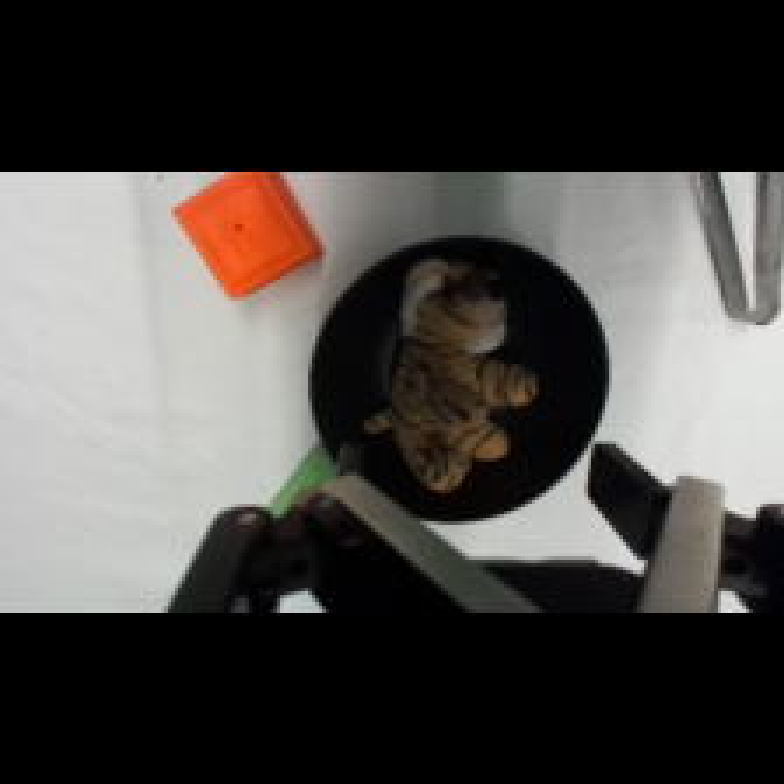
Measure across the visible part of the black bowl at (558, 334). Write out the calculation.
True size ≈ 17.5 cm
Edges: (347, 290), (576, 457)
Size in pixels = √((576 − 347)² + (457 − 290)²) = 283 px
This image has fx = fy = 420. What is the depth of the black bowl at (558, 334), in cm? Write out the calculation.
Depth = focal length × true size / size in pixels = 420 × 17.5 / 283 = 26.0 cm
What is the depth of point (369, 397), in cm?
30.5
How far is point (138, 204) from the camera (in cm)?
27.3
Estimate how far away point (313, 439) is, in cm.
32.6
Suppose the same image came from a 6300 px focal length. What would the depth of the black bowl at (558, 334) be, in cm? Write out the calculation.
Depth = focal length × true size / size in pixels = 6300 × 17.5 / 283 = 389.6 cm
